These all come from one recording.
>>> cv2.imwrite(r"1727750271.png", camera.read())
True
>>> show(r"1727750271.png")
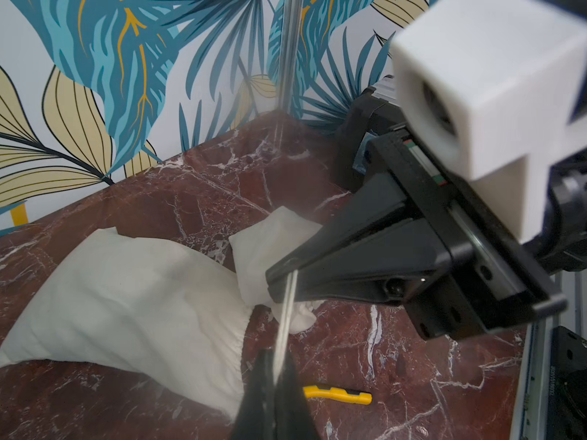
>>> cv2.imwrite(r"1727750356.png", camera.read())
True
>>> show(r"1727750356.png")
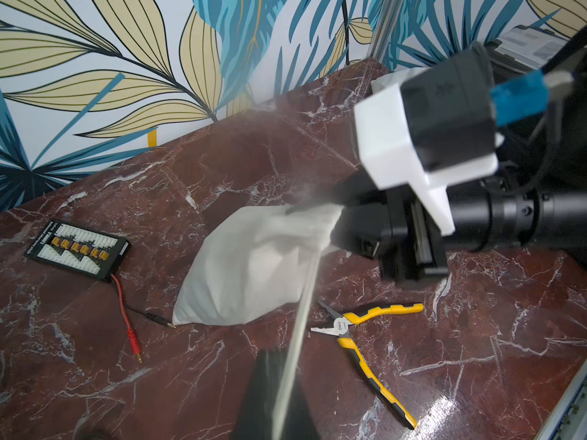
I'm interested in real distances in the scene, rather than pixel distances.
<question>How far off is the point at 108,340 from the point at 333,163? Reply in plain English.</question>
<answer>Roughly 48.5 centimeters.</answer>
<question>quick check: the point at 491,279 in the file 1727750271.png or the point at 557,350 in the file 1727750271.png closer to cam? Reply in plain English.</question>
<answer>Going with the point at 491,279 in the file 1727750271.png.</answer>
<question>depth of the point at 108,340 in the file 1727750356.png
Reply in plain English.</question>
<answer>The depth is 32.7 centimeters.</answer>
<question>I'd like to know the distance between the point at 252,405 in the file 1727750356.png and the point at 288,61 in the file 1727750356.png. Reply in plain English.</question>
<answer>roughly 67.4 centimeters</answer>
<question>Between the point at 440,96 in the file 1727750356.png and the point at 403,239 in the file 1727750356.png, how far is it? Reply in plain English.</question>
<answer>I'd say 9.1 centimeters.</answer>
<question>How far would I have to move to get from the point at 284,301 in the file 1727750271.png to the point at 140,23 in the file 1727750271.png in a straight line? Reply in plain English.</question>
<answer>Roughly 51.0 centimeters in a straight line.</answer>
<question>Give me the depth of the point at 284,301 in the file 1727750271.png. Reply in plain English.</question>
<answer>It's roughly 11.9 centimeters from the lens.</answer>
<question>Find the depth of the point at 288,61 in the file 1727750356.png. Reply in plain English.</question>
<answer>60.1 centimeters or so.</answer>
